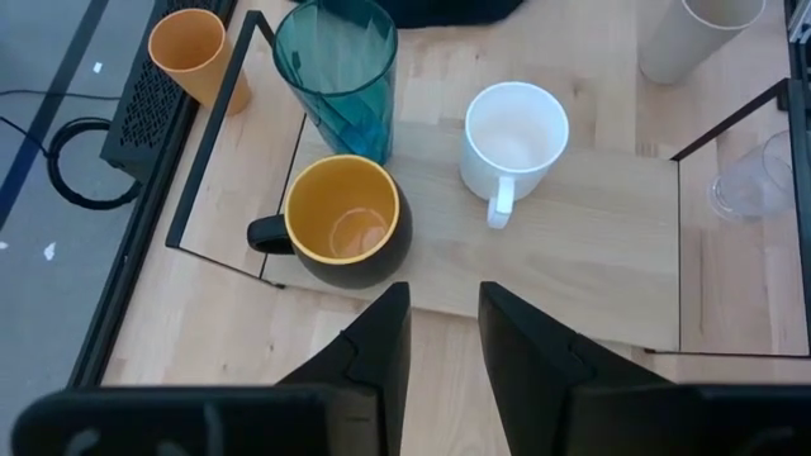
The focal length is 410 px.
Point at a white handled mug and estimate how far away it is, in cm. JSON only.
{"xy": [516, 120], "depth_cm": 35.6}
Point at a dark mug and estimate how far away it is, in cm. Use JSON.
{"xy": [342, 226], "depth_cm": 40.4}
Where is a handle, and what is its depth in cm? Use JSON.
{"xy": [499, 208], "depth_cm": 33.0}
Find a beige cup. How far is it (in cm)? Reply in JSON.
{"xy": [190, 44], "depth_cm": 45.2}
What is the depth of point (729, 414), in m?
0.04
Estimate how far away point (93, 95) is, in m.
1.54
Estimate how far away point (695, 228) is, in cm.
45.4
